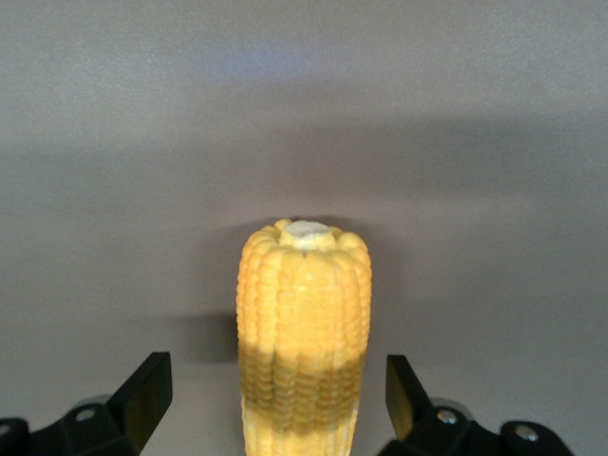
What is the depth value of the corn at pixel (305, 313)? (in cm) Roughly is fine.
=> 12 cm.
What is the depth value of point (277, 137)? (in cm) Roughly is fine.
=> 15 cm.
What is the depth value of point (120, 309)? (in cm) Roughly is fine.
=> 17 cm.
What is the depth value of point (161, 353)? (in cm) Roughly is fine.
=> 14 cm.
